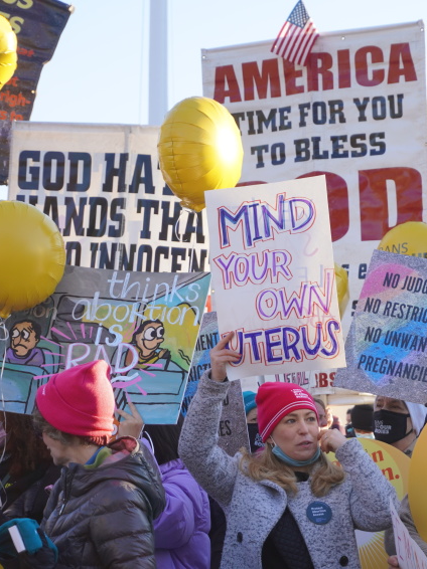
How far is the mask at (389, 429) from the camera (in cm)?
615.0
